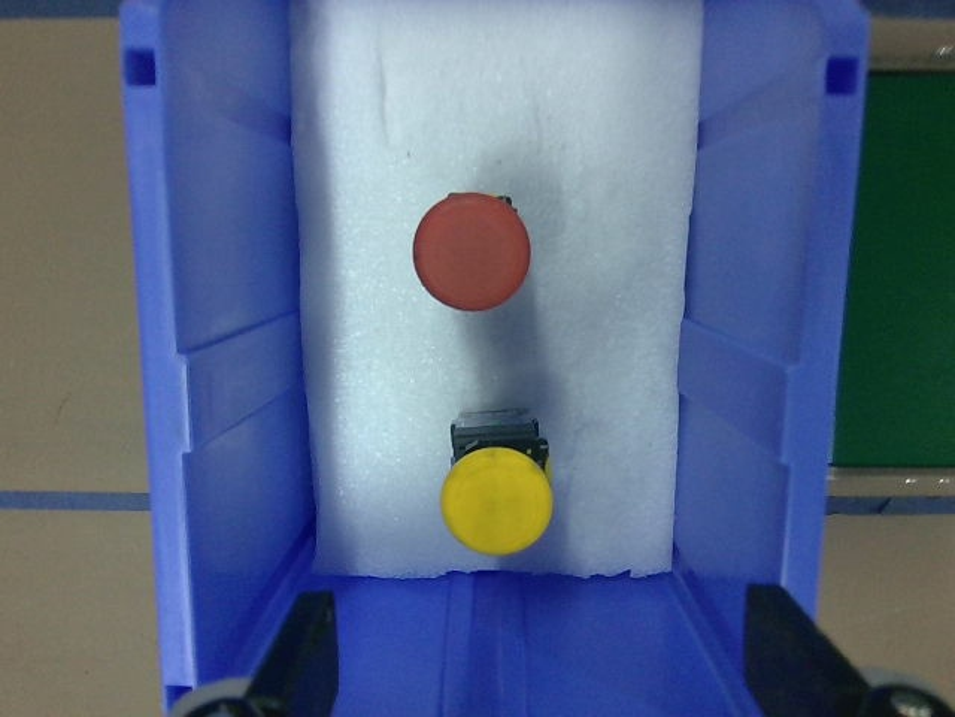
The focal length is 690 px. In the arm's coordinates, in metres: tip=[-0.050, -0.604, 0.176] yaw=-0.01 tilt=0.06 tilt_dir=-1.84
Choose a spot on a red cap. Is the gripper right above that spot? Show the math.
Red cap: at (472, 245)
Spot straight below the gripper: (521, 497)
Gap right in the image ≈ -0.016 m
Gap up in the image ≈ 0.083 m
Image right, in the arm's axes = (cos(yaw), sin(yaw)) = (cos(-0.01), sin(-0.01)) = (1.000, -0.010)
Image up, in the arm's axes = (-sin(yaw), cos(yaw)) = (0.010, 1.000)
Move = gap right · image right + gap up · image up = -0.016 · (1.000, -0.010) + 0.083 · (0.010, 1.000) = (-0.015, 0.083) m
New position = tip + move = (-0.050, -0.604) + (-0.015, 0.083) = (-0.065, -0.521) m
Distance to move = √((-0.015)² + 0.083²) = 0.084 m
Lined up (within 0.02 m)? 0.084 ≥ 0.02, so no
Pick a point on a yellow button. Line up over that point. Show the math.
Yellow button: at (496, 496)
Spot straight below the gripper: (521, 497)
Gap right in the image ≈ -0.009 m
Gap up in the image ≈ 0.000 m
Image right, in the arm's axes = (cos(yaw), sin(yaw)) = (cos(-0.01), sin(-0.01)) = (1.000, -0.010)
Image up, in the arm's axes = (-sin(yaw), cos(yaw)) = (0.010, 1.000)
Move = gap right · image right + gap up · image up = -0.009 · (1.000, -0.010) + 0.000 · (0.010, 1.000) = (-0.009, 0.000) m
New position = tip + move = (-0.050, -0.604) + (-0.009, 0.000) = (-0.059, -0.604) m
Distance to move = √((-0.009)² + 0.000²) = 0.009 m
Lined up already (within 0.02 m)? 0.009 < 0.02, so yes
